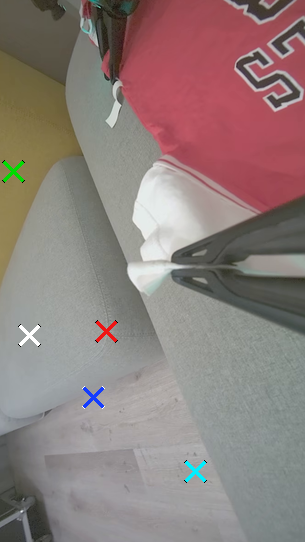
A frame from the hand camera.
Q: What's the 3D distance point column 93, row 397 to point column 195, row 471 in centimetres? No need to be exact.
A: 60 cm
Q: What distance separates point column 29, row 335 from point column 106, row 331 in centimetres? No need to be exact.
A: 34 cm
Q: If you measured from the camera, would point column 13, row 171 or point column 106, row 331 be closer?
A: Point column 106, row 331
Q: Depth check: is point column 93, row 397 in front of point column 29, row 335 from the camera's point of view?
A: No
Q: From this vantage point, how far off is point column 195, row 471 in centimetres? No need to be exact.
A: 66 cm
